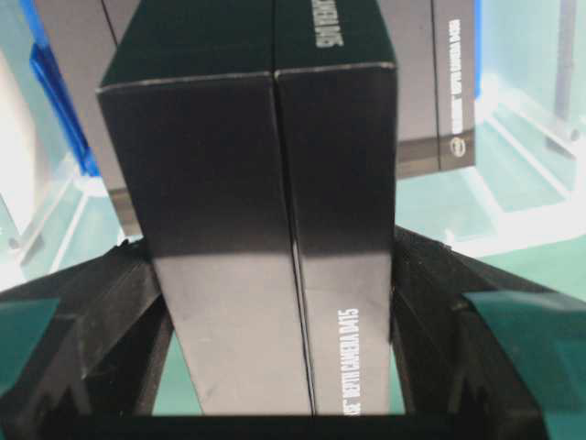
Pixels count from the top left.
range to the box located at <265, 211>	4.6 inches
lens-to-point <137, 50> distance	4.3 inches
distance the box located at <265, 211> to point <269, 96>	1.0 inches
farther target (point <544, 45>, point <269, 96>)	point <544, 45>
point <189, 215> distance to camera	4.6 inches
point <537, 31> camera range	12.9 inches
